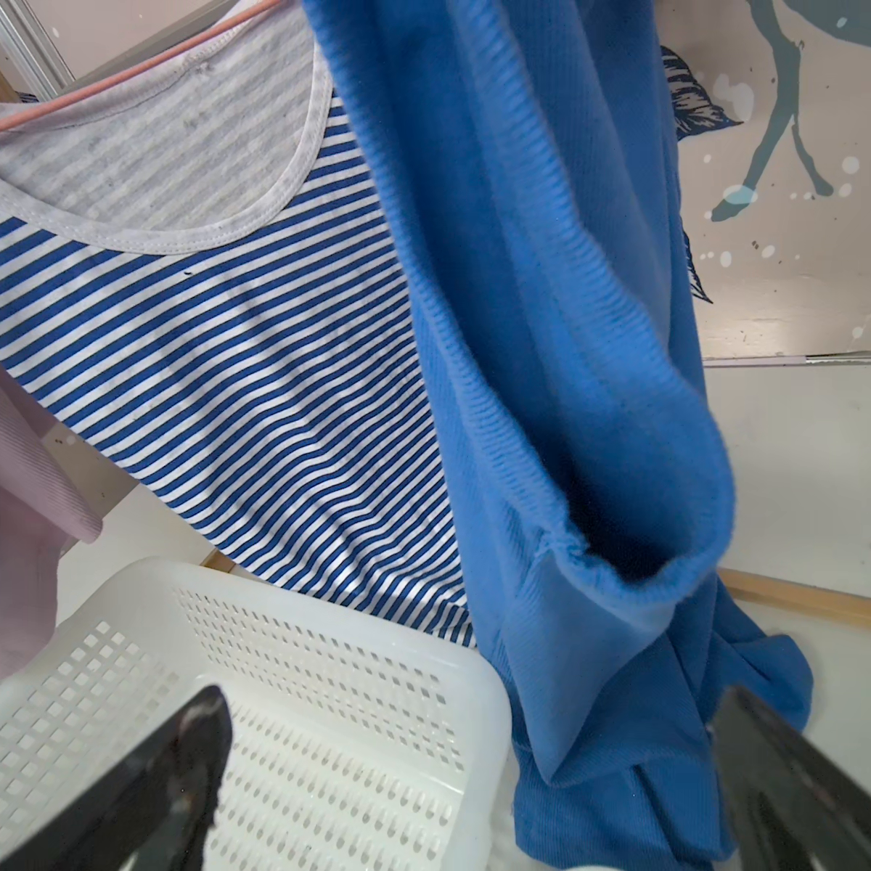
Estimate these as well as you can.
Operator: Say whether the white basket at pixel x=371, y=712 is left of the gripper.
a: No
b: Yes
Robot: b: Yes
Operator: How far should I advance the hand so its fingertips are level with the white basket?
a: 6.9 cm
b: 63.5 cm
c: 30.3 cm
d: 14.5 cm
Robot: d: 14.5 cm
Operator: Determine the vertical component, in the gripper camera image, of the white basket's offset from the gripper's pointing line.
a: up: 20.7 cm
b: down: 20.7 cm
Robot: b: down: 20.7 cm
